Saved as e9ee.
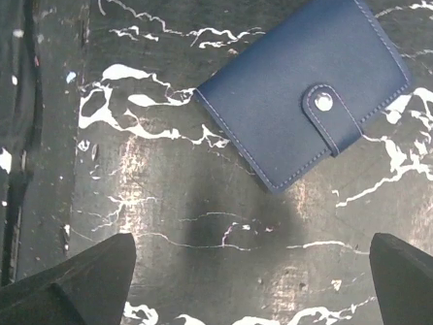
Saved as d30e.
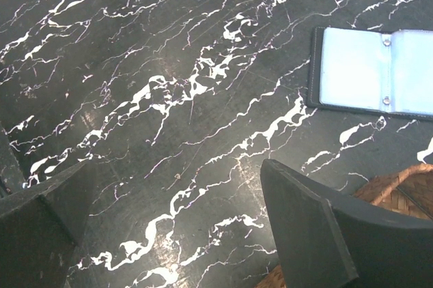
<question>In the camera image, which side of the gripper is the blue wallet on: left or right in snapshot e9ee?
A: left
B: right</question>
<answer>B</answer>
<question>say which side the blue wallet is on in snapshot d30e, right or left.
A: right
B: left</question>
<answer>A</answer>
